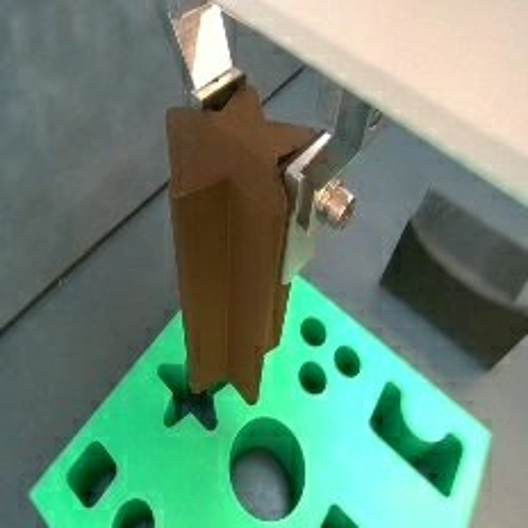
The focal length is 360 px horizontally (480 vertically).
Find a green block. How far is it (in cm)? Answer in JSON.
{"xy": [385, 469], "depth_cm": 24.4}
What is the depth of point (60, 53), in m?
0.35
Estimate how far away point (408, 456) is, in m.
0.28
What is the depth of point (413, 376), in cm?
27.7
